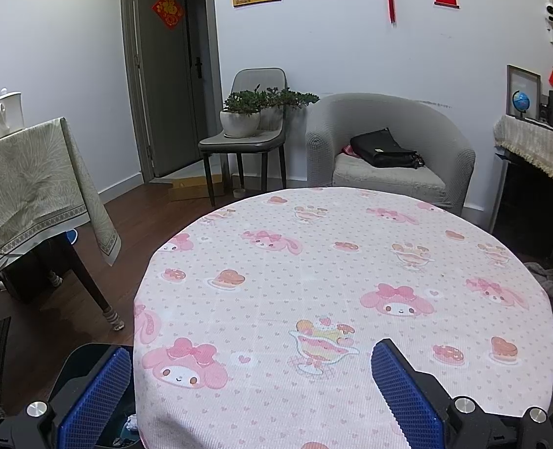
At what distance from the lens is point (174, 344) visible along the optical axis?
0.222 meters

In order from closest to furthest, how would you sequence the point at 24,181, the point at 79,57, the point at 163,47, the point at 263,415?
the point at 263,415 → the point at 24,181 → the point at 79,57 → the point at 163,47

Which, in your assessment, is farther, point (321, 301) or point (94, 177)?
point (94, 177)

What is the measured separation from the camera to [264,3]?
1.484 metres

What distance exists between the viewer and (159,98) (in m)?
2.338

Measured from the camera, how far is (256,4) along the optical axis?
1502mm

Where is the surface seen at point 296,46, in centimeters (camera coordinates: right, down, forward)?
(14.0, -105.6, 155.8)

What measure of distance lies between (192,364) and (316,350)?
0.316ft

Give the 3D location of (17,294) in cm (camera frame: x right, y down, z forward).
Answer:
(-114.7, 27.7, 94.6)

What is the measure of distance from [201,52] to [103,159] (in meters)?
1.525

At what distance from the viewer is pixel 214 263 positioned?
1.086ft

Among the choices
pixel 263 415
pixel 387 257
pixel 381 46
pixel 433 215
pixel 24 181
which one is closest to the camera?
pixel 263 415

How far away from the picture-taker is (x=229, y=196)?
198.4cm

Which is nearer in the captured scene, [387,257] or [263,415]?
[263,415]

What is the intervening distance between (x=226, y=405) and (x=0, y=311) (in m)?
1.484

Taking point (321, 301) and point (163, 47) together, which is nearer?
point (321, 301)

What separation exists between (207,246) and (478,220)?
1766 mm

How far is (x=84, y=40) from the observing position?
154.9 centimetres

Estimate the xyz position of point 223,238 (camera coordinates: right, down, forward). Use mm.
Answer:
(-68, 17, 384)

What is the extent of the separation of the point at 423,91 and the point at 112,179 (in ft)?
7.357

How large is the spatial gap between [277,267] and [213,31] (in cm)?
194.3

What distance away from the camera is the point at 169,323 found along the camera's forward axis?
0.800 feet

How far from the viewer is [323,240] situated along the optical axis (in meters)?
0.372
